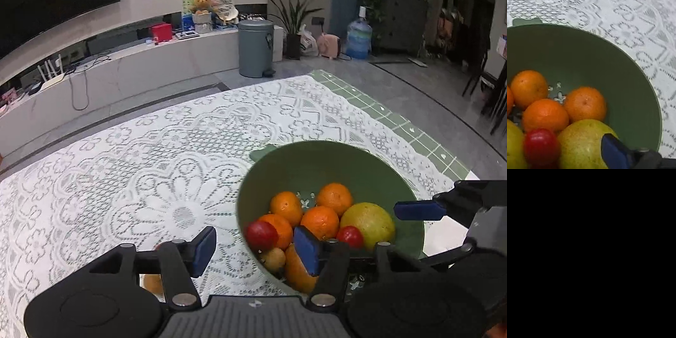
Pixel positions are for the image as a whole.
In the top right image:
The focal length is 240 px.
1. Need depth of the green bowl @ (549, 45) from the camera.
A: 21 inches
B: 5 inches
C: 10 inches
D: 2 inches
C
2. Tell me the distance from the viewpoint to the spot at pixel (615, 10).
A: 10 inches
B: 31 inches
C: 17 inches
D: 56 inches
C
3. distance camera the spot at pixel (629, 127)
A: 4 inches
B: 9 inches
B
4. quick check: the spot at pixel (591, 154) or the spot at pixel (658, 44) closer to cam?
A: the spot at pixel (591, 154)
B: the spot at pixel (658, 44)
A
